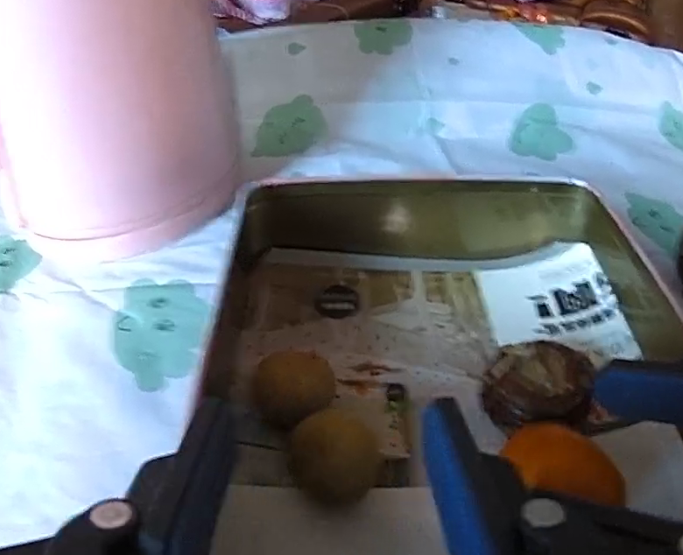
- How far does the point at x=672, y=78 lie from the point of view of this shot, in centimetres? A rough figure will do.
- Around 38 cm
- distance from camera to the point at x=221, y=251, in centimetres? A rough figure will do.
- Around 26 cm
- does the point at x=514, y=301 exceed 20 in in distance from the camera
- No
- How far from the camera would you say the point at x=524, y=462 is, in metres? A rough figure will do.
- Around 0.13 m
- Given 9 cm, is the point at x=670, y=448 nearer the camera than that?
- No
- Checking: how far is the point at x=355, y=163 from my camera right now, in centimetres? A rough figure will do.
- Around 32 cm
